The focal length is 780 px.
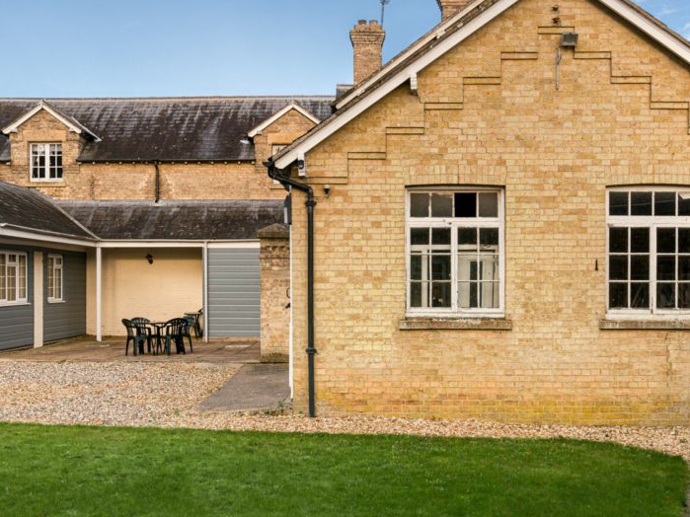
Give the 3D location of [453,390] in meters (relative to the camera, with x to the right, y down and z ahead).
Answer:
(1.48, 1.80, 10.69)

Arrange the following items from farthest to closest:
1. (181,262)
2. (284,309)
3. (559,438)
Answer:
(181,262) > (284,309) > (559,438)

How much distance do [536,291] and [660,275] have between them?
1.69 meters

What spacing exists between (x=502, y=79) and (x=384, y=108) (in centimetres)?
164

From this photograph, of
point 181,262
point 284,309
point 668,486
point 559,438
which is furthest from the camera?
point 181,262

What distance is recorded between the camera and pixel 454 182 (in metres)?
10.6

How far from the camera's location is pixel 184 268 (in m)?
24.9

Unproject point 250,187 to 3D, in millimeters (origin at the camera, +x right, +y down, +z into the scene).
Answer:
(-3273, -2443, 27036)

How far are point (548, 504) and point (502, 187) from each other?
4.93m

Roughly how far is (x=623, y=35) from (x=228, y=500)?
781 centimetres

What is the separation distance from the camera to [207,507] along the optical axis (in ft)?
22.0

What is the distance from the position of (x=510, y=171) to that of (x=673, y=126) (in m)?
2.21

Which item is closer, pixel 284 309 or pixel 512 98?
pixel 512 98

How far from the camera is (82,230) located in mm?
23664

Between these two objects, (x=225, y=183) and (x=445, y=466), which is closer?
(x=445, y=466)

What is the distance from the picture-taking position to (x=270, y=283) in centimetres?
1723

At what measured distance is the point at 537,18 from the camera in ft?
34.5

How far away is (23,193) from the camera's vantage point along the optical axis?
2343cm

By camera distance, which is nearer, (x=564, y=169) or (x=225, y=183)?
(x=564, y=169)

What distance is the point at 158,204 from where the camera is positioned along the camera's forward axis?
85.3 ft

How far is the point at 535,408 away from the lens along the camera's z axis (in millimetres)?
10622

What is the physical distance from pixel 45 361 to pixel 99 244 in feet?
19.7

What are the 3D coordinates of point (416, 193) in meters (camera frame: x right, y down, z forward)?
(0.98, -0.90, 10.81)
